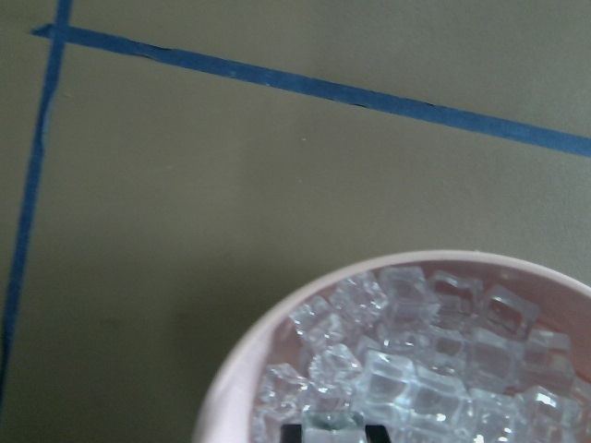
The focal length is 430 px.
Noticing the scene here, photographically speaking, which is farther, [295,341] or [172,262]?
[172,262]

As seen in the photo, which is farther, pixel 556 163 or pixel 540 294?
pixel 556 163

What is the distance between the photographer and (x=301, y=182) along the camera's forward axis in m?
0.257

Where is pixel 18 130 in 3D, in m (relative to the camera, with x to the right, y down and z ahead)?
(-0.181, -0.058, 0.277)

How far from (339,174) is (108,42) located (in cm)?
16.5

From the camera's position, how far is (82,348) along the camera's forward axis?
11.10 inches

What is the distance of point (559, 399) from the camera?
194 millimetres

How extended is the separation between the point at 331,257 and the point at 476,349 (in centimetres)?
9.3

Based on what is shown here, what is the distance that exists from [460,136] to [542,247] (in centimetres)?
7.9

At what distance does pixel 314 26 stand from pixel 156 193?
0.456 feet

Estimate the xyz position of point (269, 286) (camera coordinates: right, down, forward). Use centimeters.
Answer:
(-1.7, 4.1, 26.4)

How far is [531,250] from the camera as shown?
9.57 inches

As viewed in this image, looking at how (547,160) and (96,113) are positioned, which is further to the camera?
(96,113)

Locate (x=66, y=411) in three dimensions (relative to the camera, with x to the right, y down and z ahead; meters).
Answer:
(-0.155, 0.129, 0.286)

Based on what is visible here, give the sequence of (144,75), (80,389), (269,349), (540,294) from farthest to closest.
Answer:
(80,389), (144,75), (269,349), (540,294)

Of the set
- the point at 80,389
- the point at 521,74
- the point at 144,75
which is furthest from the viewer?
the point at 80,389

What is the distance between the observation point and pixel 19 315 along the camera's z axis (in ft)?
0.938

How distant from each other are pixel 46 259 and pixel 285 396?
18.3 cm

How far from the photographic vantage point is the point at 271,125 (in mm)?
256

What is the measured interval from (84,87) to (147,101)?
43 mm

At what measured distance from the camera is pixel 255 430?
8.63 inches

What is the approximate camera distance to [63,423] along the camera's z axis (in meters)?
0.287

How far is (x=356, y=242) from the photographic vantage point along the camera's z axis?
0.255 metres
